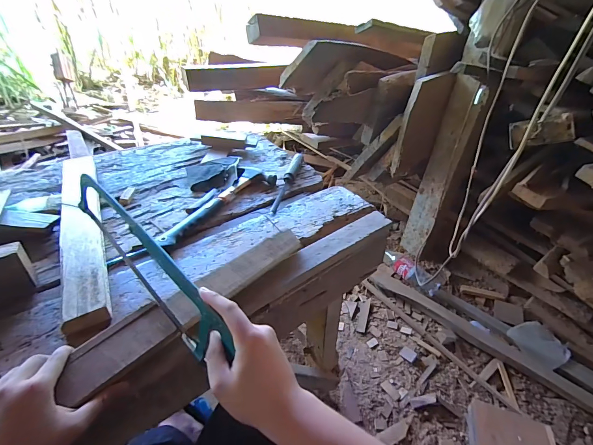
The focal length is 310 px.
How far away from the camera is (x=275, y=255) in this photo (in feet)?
1.824

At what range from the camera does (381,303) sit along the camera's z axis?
1.358 metres

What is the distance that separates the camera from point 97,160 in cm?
81.7

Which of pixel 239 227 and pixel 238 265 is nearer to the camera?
pixel 238 265

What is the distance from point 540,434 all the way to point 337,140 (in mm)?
1351

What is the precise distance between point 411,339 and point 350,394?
34.1 cm

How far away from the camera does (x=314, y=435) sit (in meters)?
0.316

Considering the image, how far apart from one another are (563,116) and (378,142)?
803 millimetres

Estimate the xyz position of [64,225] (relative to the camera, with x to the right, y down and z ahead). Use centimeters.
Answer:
(-42.5, 0.5, 60.0)

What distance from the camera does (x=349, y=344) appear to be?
123.5 centimetres

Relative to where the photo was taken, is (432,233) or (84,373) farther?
(432,233)

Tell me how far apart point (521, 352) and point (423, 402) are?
1.556 feet

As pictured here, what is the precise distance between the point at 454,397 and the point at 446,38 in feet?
4.151

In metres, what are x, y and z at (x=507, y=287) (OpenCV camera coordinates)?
(0.982, 0.300, 1.407)

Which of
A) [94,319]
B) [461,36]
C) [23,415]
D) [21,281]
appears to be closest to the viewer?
[23,415]

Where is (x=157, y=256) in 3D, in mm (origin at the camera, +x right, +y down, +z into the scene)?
(-178, 43, 415)

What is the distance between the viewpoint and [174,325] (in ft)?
1.455

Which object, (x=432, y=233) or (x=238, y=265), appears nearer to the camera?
(x=238, y=265)

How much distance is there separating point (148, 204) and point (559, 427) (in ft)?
4.744

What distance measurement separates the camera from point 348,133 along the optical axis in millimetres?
1540

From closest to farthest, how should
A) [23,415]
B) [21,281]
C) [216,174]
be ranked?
[23,415] → [21,281] → [216,174]

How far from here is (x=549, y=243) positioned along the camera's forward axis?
1302 millimetres

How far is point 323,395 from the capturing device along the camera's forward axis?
3.378 ft
